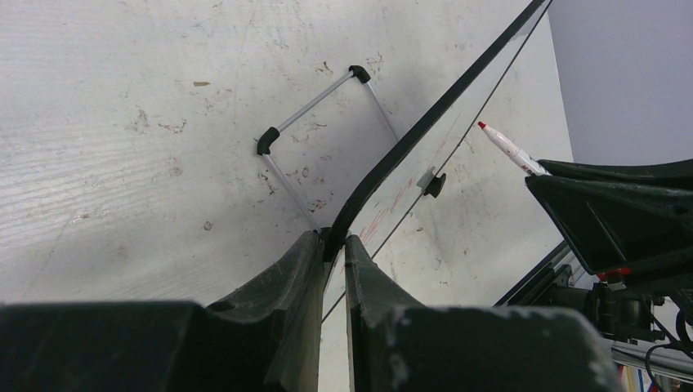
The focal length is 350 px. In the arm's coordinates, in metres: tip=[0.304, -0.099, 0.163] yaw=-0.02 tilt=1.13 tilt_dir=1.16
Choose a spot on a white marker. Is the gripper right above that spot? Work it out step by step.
White marker: pixel (513, 151)
Spot straight below the gripper: (213, 238)
Error right in the image ≈ 0.152 m
Error up in the image ≈ 0.061 m
Image right, in the arm's axes = (cos(yaw), sin(yaw)) = (cos(-0.02), sin(-0.02)) = (1.000, -0.020)
Image up, in the arm's axes = (-sin(yaw), cos(yaw)) = (0.020, 1.000)
Move = error right · image right + error up · image up = 0.152 · (1.000, -0.020) + 0.061 · (0.020, 1.000) = (0.153, 0.058) m
Goal = tip + move = (0.304, -0.099) + (0.153, 0.058) = (0.457, -0.041) m
Distance to move = √(0.153² + 0.058²) = 0.164 m
Lined up (within 0.02 m)? 0.164 ≥ 0.02, so no
